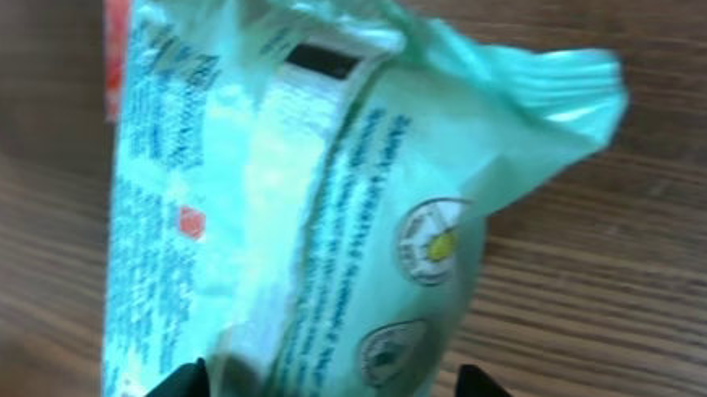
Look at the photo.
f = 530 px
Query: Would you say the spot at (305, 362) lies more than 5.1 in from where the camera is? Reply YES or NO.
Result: NO
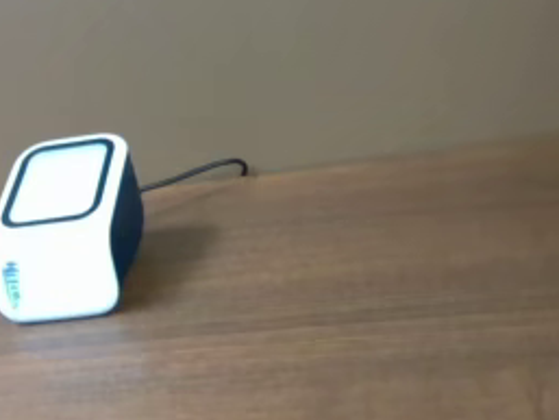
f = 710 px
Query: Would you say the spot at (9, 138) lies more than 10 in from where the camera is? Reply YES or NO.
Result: YES
